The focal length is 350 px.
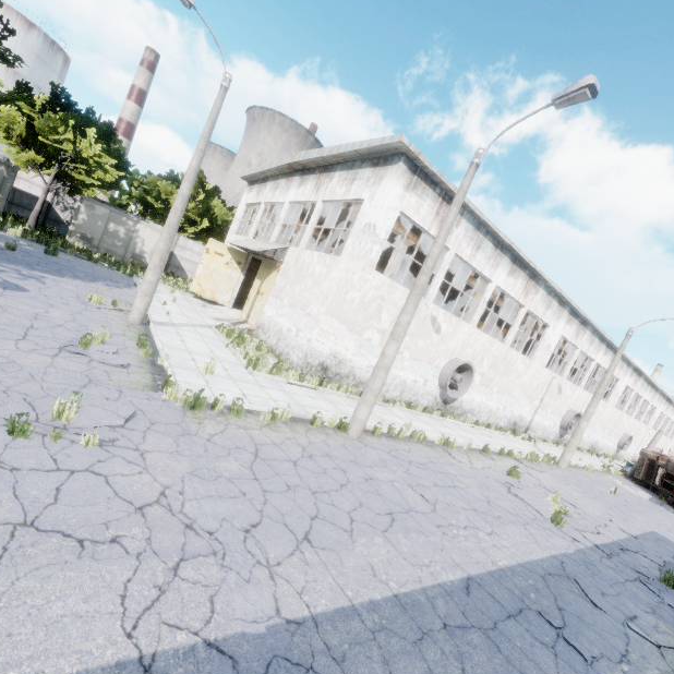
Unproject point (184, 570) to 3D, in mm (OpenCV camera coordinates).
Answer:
(-1679, 2585, 3824)

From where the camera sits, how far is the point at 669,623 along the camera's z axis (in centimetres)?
745

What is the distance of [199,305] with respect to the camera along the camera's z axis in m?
21.9

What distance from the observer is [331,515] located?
19.8ft

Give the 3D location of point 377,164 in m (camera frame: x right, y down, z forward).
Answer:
(1.73, -7.29, 14.80)

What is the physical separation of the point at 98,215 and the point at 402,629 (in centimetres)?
2945

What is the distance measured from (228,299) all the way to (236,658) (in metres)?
22.4

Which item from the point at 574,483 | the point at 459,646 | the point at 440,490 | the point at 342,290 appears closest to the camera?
the point at 459,646

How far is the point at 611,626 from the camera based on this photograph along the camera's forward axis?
6.37 metres

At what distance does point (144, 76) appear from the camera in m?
76.1

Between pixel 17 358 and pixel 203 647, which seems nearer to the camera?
pixel 203 647

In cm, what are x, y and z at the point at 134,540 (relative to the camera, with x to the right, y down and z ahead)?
(-229, 231, 393)

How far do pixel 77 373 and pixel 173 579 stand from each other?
17.2ft

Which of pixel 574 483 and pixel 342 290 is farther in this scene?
pixel 574 483

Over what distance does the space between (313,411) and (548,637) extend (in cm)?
729

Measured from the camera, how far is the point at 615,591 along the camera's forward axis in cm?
783

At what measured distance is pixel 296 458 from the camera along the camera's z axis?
7.52 m

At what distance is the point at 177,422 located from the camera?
687 centimetres

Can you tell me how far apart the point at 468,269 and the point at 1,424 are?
89.8 ft

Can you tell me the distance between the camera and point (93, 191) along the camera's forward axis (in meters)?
23.5

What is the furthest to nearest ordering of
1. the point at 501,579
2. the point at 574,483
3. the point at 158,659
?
the point at 574,483 → the point at 501,579 → the point at 158,659

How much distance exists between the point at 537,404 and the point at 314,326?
2050 cm

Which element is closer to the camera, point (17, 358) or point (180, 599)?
point (180, 599)
